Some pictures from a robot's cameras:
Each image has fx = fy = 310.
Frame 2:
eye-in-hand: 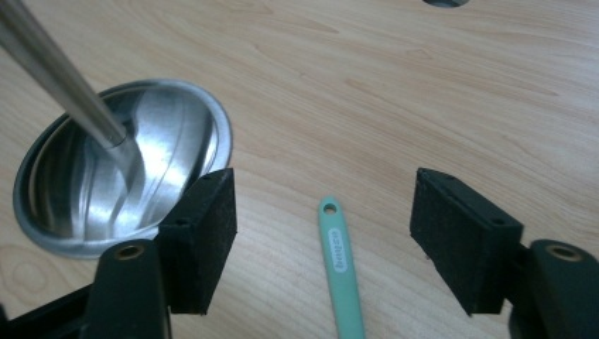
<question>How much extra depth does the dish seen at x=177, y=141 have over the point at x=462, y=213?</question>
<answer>0.141 m</answer>
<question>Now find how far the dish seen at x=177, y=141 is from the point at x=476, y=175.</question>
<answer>0.201 m</answer>
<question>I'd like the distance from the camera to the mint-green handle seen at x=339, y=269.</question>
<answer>0.160 m</answer>
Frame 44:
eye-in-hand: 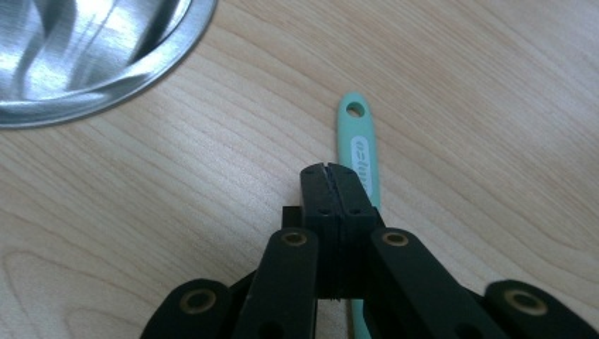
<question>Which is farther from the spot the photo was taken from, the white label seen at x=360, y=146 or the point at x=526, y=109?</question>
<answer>the point at x=526, y=109</answer>
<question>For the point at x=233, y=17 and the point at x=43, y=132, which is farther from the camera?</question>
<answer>the point at x=233, y=17</answer>
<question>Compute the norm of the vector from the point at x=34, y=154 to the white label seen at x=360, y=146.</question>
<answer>0.122 m</answer>
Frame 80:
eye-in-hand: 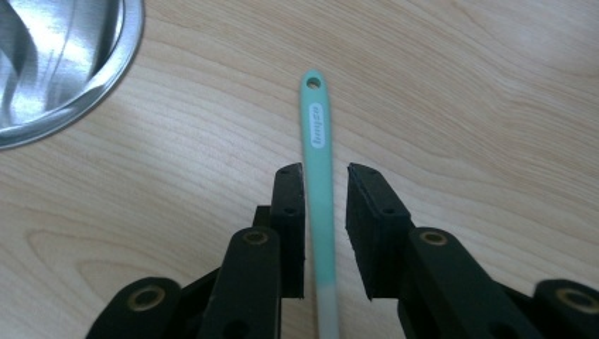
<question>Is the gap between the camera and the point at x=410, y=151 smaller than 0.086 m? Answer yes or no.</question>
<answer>no</answer>
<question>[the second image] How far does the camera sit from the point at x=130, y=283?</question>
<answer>0.104 m</answer>
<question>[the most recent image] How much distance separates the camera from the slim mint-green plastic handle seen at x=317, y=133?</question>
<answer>0.158 m</answer>
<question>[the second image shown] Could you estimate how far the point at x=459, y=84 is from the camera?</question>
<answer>0.143 m</answer>
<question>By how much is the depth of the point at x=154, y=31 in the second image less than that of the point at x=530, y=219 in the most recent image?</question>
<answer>0.031 m</answer>
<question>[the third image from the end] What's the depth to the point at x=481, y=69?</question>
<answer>0.240 m</answer>
